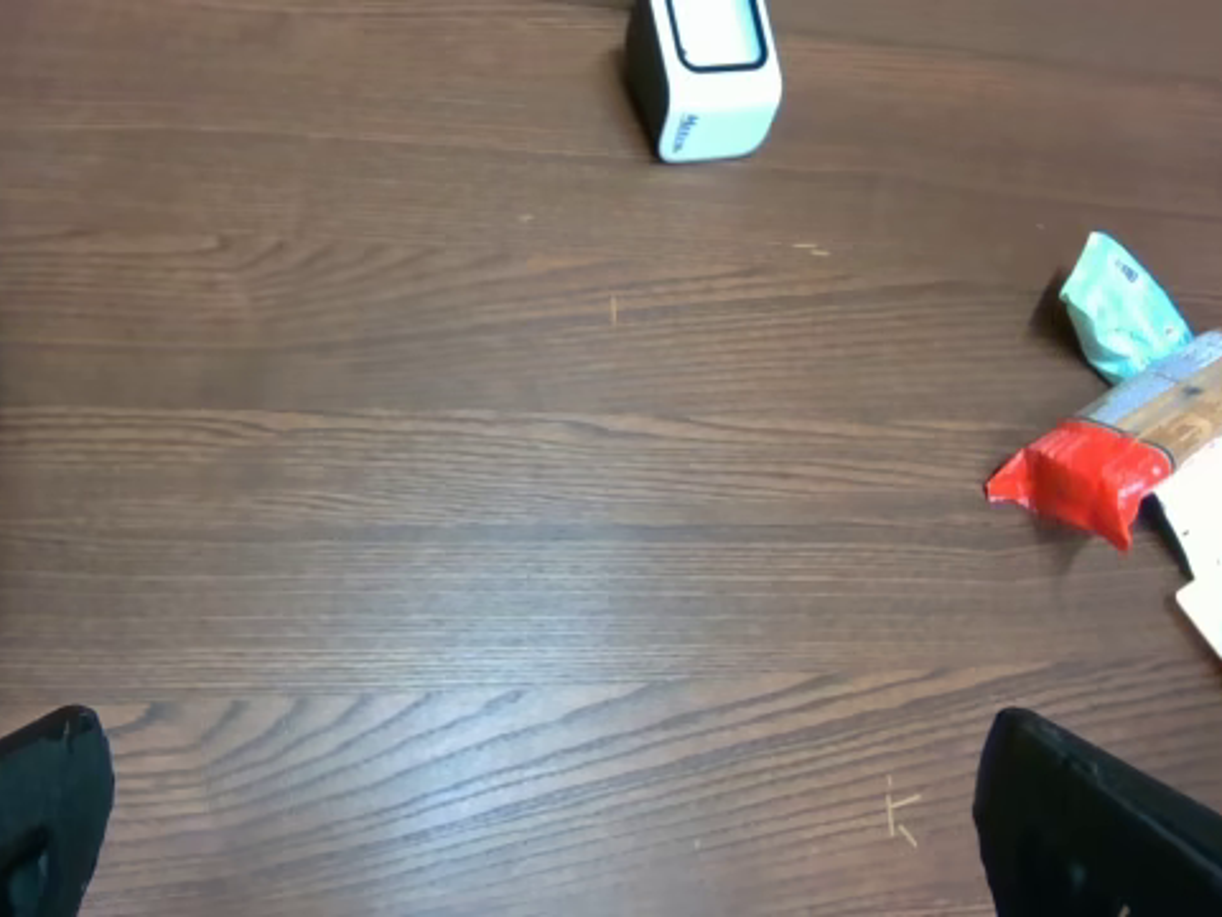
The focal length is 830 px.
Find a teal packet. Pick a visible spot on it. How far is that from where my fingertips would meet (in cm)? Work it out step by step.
Where the fingertips would meet: pixel (521, 752), depth ≈ 9.5 cm
Teal packet: pixel (1129, 322), depth ≈ 58.7 cm
Forward = object depth − fingertip depth = 58.7 − 9.5 = 49.2 cm
Right of the fingertips ≈ 43.1 cm
Down from the fingertips ≈ -13.3 cm
Total distance = √(forward² + right² + down²) = √(49.2² + 43.1² + (-13.3)²) = 66.7 cm
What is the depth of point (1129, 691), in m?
0.50
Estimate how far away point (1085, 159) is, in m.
0.70
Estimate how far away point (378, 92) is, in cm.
58.7
